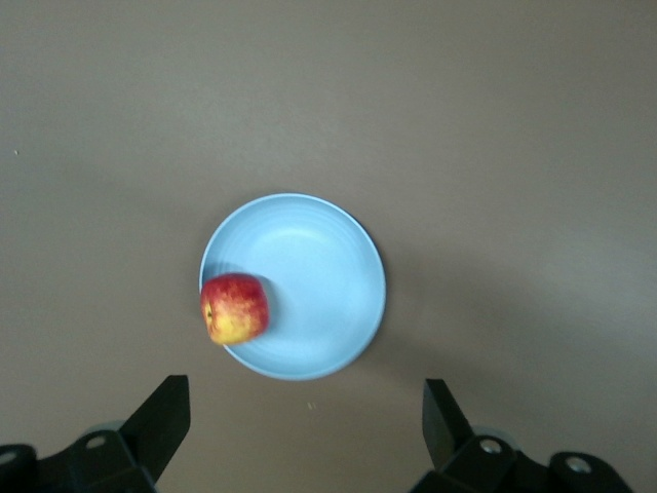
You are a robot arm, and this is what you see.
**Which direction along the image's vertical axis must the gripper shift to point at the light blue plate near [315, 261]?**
Up.

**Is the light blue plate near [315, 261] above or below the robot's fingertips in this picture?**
Above.

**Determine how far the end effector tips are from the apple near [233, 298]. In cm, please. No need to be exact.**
~24 centimetres.

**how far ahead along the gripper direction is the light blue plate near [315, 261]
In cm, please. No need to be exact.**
~27 centimetres.

